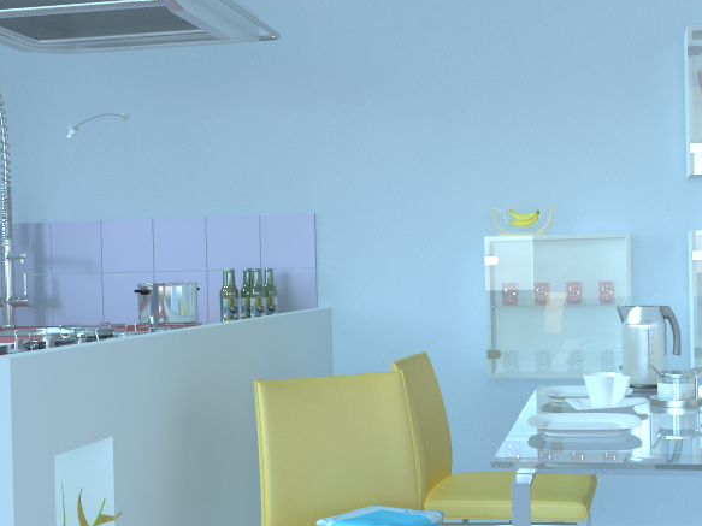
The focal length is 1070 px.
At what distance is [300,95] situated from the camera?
12.0 ft

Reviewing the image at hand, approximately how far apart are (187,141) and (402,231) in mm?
829

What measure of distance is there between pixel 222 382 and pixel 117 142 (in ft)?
4.88

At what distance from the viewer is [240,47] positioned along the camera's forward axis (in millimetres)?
3713

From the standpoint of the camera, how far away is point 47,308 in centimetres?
387

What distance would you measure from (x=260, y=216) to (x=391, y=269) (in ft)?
1.61

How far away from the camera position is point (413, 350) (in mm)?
3566

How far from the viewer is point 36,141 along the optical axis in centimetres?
390

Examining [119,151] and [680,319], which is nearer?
[680,319]

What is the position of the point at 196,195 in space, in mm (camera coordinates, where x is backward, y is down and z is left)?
(-3750, -234, 534)

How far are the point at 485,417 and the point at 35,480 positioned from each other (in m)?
1.98

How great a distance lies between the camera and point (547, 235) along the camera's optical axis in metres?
3.30

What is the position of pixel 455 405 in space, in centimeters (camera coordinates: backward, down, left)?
(-353, 47, -35)

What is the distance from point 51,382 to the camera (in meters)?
1.84

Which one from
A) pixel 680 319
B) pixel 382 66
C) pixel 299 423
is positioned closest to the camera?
pixel 299 423

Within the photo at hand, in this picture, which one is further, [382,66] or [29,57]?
[29,57]

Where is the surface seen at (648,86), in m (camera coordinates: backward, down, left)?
(-3.38, -0.57, -0.95)

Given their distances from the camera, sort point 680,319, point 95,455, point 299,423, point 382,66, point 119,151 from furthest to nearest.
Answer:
point 119,151 > point 382,66 > point 680,319 > point 299,423 > point 95,455

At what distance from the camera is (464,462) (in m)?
3.52

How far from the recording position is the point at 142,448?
7.15 feet

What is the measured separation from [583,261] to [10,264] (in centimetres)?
196

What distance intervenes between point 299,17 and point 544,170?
99 centimetres

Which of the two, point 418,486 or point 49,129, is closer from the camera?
point 418,486
